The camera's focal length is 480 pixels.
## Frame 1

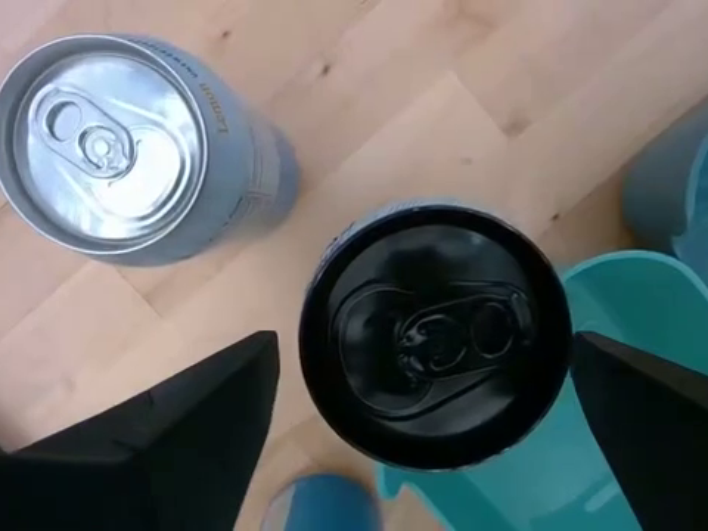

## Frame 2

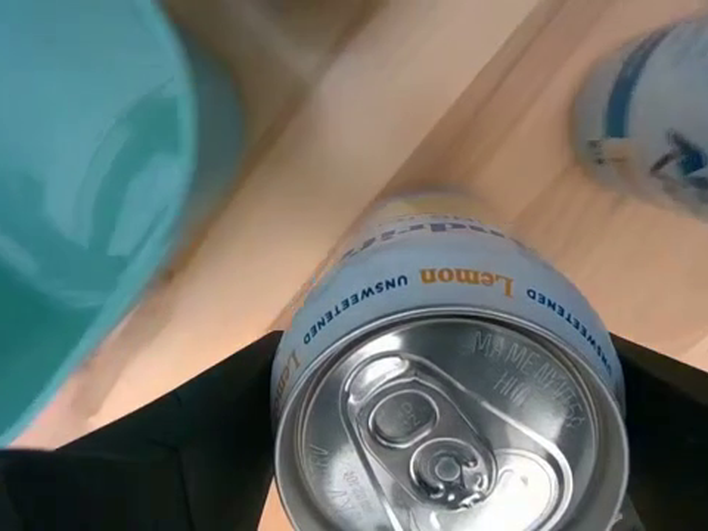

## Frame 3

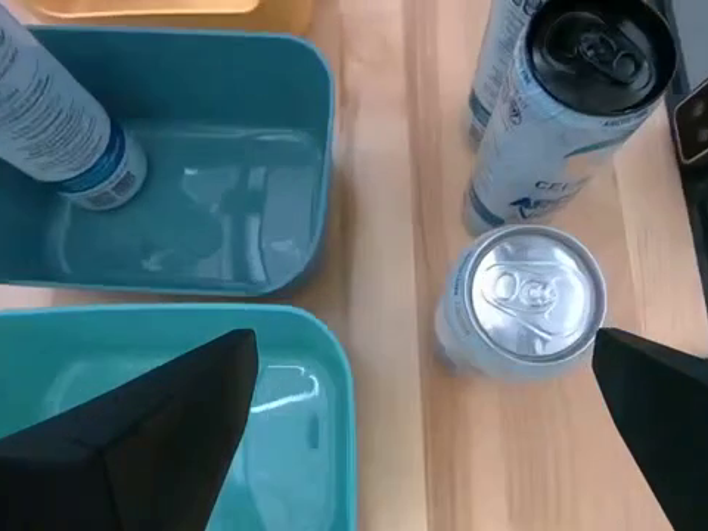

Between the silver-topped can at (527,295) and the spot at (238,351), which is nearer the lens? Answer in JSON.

{"value": "spot at (238,351)"}

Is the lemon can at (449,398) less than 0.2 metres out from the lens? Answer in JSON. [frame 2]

{"value": true}

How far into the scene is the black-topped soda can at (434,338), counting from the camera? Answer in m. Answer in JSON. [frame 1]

{"value_m": 0.096}

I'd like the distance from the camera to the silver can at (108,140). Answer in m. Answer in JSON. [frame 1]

{"value_m": 0.126}

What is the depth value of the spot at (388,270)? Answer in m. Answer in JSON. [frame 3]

{"value_m": 0.308}

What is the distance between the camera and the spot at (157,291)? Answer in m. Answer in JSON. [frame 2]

{"value_m": 0.204}

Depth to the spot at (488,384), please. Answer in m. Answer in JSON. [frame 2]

{"value_m": 0.072}

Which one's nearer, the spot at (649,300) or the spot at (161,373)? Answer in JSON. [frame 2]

{"value": "spot at (649,300)"}

